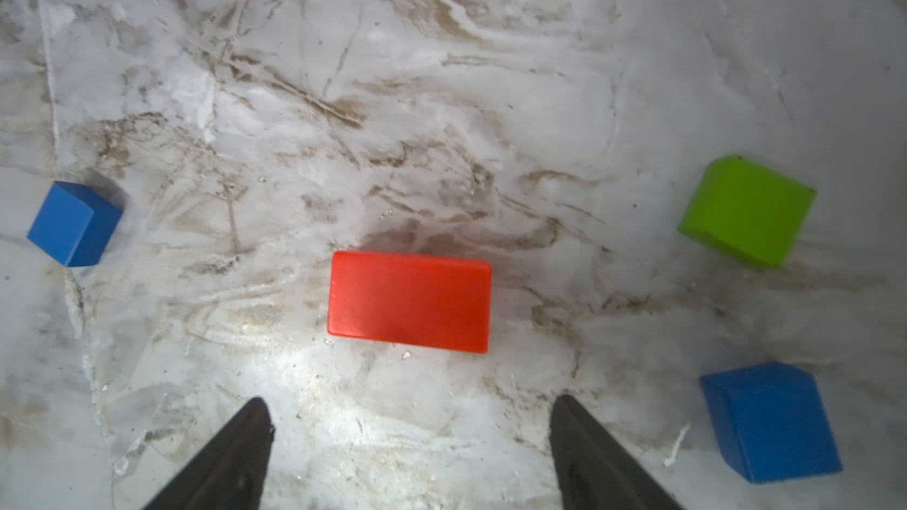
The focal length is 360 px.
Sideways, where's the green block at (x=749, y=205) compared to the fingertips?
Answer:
In the left-right direction, the green block at (x=749, y=205) is displaced from the claw by 12.3cm right.
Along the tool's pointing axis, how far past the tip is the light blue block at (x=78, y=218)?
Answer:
The light blue block at (x=78, y=218) lies ahead of the gripper tips, along the gripper axis, by 9.5cm.
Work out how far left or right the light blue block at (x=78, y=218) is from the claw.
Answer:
The arm's lateral step to align the jaws with the light blue block at (x=78, y=218) is 15.8cm left.
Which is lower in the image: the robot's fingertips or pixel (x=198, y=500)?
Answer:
In the image, pixel (x=198, y=500) appears lower than the robot's fingertips.
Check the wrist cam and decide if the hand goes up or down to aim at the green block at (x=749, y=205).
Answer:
The gripper, to aim squarely at the green block at (x=749, y=205), must move in the image up.
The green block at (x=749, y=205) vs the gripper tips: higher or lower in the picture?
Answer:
The green block at (x=749, y=205) is higher in the picture.
